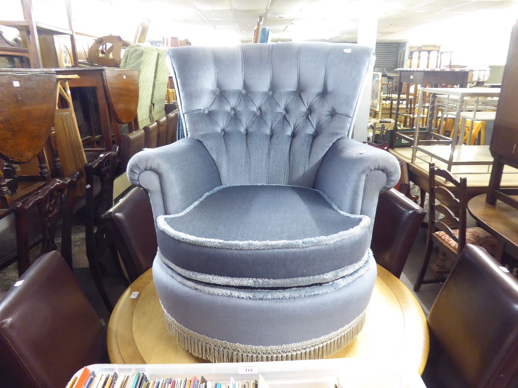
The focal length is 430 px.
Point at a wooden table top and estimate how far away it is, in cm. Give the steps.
Position in the image: (372, 343)
Edge pixels: (108, 327), (426, 327)
Size in pixels = 426 - 108 = 318 px
True size ≈ 84.4 cm
Depth = focal length × true size / size in pixels = 430 × 84.4 / 318 = 114.1 cm
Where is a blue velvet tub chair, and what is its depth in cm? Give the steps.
Position in the image: (265, 200)
Edge pixels: (257, 358), (273, 45)
Size in pixels = √((273 - 257)² + (358 - 45)²) = 313 px
True size ≈ 87.1 cm
Depth = focal length × true size / size in pixels = 430 × 87.1 / 313 = 119.7 cm
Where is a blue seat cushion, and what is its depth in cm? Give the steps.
Position in the image: (262, 237)
Edge pixels: (157, 236), (368, 237)
Size in pixels = √((368 - 157)² + (237 - 236)²) = 211 px
True size ≈ 52.0 cm
Depth = focal length × true size / size in pixels = 430 × 52.0 / 211 = 106.0 cm
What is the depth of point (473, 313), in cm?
101.8
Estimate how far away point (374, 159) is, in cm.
116.1
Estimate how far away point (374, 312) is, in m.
1.207
